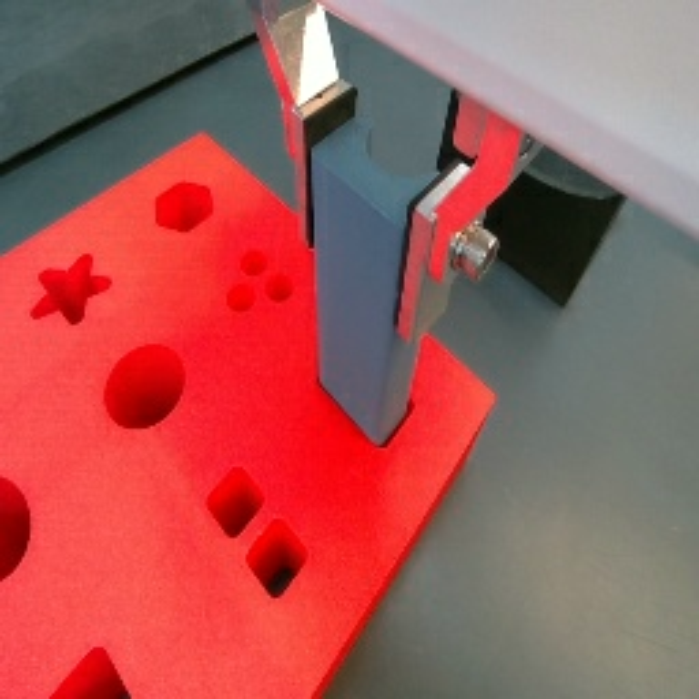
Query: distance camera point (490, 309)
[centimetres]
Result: around 29.1 cm
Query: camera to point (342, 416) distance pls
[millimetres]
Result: around 190 mm
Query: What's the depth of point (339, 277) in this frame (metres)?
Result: around 0.143 m
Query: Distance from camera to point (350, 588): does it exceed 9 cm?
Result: yes
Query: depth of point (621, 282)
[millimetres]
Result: around 310 mm
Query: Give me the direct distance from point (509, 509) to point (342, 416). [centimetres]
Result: around 10.4 cm
